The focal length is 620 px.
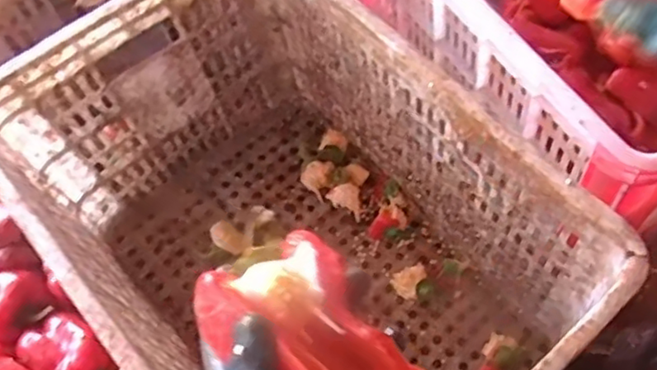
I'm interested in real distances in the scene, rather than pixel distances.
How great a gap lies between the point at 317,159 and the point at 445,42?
0.221 meters

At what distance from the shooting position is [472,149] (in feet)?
1.858

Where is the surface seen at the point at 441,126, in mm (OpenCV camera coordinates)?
(111, -55, 591)

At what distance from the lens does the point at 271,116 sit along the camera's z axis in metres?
0.882

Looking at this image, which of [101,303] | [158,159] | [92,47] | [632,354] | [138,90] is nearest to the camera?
[101,303]

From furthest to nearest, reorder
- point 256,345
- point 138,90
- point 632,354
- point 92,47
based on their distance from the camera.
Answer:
point 138,90
point 92,47
point 632,354
point 256,345

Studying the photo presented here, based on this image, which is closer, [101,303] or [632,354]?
[101,303]

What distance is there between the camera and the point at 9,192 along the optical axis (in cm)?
54.4

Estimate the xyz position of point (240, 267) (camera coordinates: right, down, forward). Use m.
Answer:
(-0.047, 0.046, 0.352)

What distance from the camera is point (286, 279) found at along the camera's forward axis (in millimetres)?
337

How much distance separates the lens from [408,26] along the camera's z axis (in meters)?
0.766

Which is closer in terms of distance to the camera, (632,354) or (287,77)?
(632,354)

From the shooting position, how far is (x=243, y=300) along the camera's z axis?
13.04 inches

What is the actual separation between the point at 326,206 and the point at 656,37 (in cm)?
52.4

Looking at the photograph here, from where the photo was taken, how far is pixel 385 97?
65.7cm

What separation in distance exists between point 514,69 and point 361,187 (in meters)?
0.290

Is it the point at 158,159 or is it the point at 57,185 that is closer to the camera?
the point at 57,185

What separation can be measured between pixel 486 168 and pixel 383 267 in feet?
0.758

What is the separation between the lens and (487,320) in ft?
2.314

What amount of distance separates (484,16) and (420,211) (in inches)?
10.84

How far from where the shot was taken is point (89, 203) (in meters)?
0.768

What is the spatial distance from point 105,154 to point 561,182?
1.659ft

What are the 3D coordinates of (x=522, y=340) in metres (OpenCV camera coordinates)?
(0.226, 0.181, 0.691)
